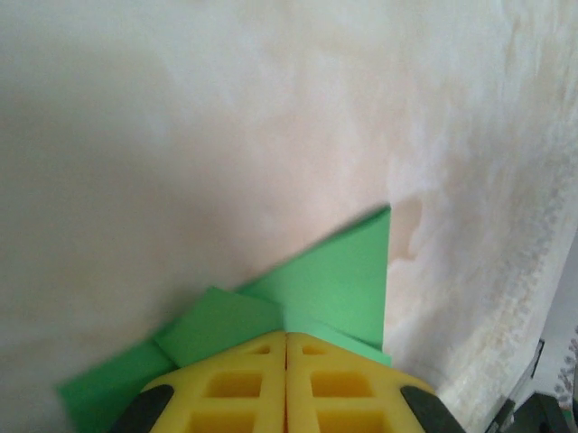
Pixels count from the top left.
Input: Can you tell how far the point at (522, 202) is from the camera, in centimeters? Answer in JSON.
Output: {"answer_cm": 24.4}
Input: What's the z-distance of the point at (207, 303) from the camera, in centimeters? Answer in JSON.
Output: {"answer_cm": 7.3}
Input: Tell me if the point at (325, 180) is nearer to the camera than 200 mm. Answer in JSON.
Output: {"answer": true}
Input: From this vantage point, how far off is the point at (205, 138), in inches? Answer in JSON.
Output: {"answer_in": 2.5}
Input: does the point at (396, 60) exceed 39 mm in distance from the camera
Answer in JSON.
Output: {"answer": true}
